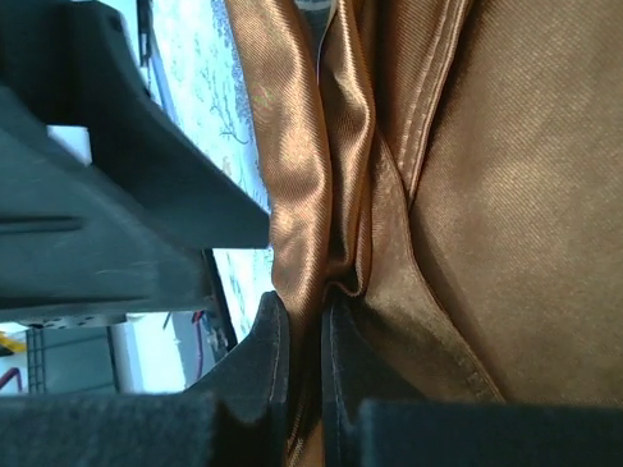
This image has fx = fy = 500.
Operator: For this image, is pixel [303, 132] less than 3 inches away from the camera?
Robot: no
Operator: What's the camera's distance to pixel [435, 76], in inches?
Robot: ~4.0 inches
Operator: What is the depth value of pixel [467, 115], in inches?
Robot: ~3.8 inches
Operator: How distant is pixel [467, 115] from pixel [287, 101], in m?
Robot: ~0.044 meters
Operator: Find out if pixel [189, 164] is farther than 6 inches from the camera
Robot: yes
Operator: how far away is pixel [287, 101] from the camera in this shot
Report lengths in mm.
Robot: ~121 millimeters
